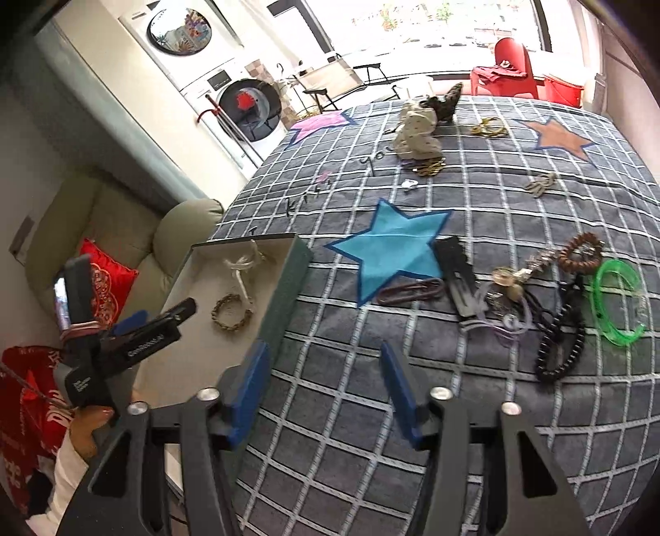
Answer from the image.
- the spot at pixel <452, 105> depth from viewpoint (cm): 27.5
- the spot at pixel <241, 485> camera range (cm): 17.0
- range to the grey checked cloth seen at <413, 338> (cm): 18.4
- the grey checked cloth seen at <413, 338> → the spot at pixel <144, 161> length (cm): 104.2
- est. distance the spot at pixel <241, 485> to the spot at pixel <288, 429> (cm): 8.0
